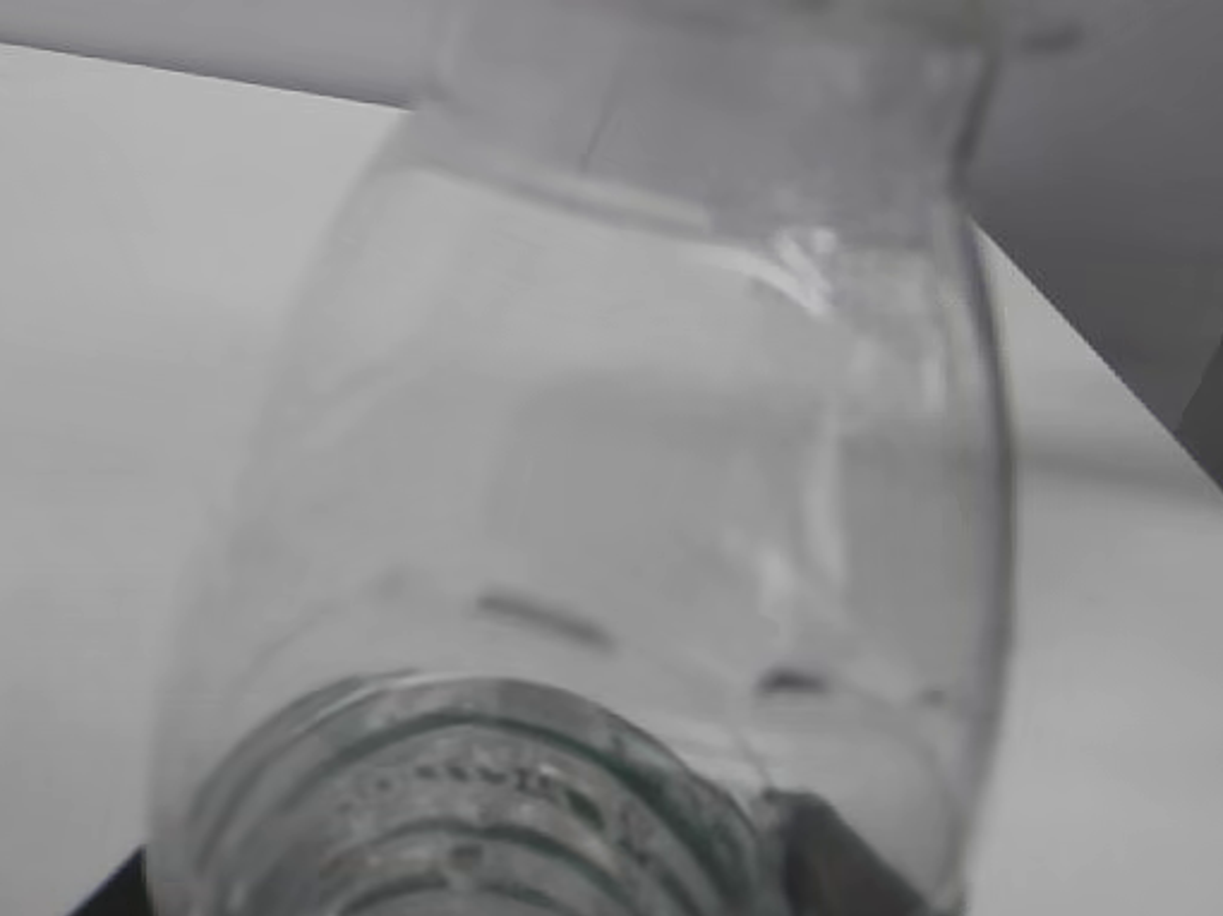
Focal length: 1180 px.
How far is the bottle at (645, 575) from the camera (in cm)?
30.3
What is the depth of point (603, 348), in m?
0.393
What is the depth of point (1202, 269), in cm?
63.6
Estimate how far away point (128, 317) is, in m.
0.369
